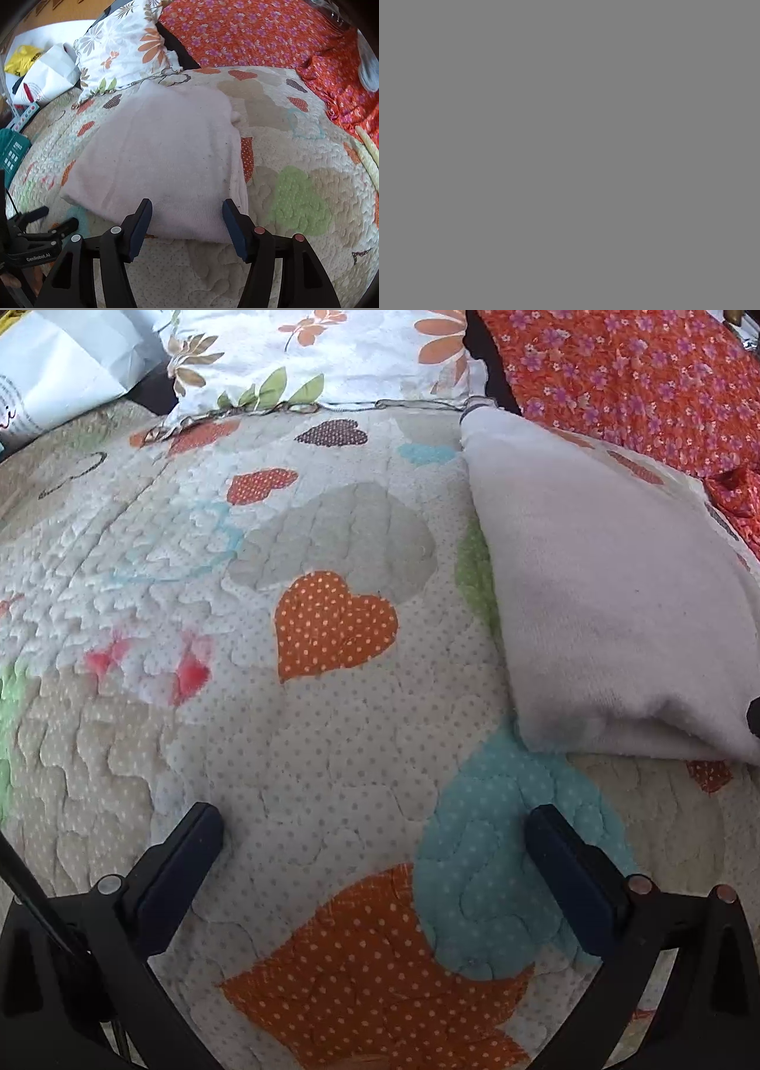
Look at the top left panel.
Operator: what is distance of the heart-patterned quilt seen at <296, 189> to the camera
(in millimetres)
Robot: Maybe 137 millimetres.
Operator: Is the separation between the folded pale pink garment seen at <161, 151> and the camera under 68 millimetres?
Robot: No.
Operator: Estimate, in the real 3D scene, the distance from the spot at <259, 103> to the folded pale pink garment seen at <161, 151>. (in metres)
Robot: They're about 0.236 metres apart.
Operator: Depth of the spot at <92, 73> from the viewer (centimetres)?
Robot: I'd estimate 40.2 centimetres.
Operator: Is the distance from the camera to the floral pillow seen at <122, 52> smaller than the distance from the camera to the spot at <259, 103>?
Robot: No.
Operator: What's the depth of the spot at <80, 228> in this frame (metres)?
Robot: About 0.139 metres.
